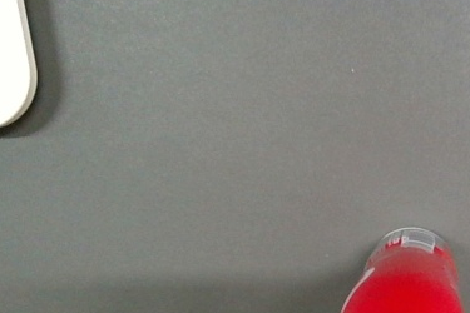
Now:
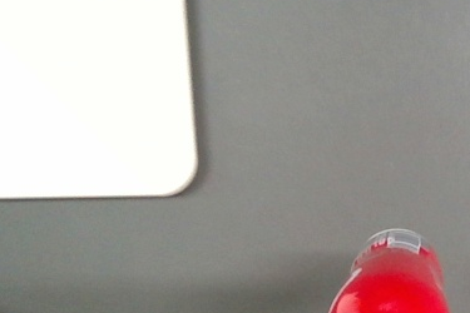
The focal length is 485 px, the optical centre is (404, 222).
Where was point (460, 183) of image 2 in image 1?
[468, 84]
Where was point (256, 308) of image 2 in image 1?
[150, 302]
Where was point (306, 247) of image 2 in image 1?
[222, 200]
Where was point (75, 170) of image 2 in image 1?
out of view
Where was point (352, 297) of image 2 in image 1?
moved
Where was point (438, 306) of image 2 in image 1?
moved
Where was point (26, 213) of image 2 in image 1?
out of view
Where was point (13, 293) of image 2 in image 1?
out of view
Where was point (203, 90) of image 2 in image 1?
out of view
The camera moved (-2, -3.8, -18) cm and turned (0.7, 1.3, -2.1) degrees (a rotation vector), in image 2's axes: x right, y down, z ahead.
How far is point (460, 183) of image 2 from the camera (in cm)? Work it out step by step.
In image 1: (468, 84)
Lens distortion: small
Corrected for the turn = (468, 84) rotated by (-0.7, -1.3, 2.1) degrees = (462, 93)
Disparity in y = 93 - 183 = -90 px
Pixels from centre = 93 - 222 = -129 px
Depth = (focal length × move down - pixels from centre × move ahead) / disparity = (485 × (-3.8) - (-129) × (-18)) / (-90) = (-1843 - 2322) / (-90) = -4165 / (-90) = 46.3 cm
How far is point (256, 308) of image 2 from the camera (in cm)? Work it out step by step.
In image 1: (150, 302)
Lens distortion: small
Corrected for the turn = (150, 302) rotated by (-0.7, -1.3, 2.1) degrees = (132, 299)
Disparity in x = 132 - 256 = -124 px
Pixels from centre = 132 - 404 = -272 px
Depth = (focal length × move right - pixels from centre × move ahead) / disparity = (485 × (-2) - (-272) × (-18)) / (-124) = (-970 - 4896) / (-124) = -5866 / (-124) = 47.3 cm
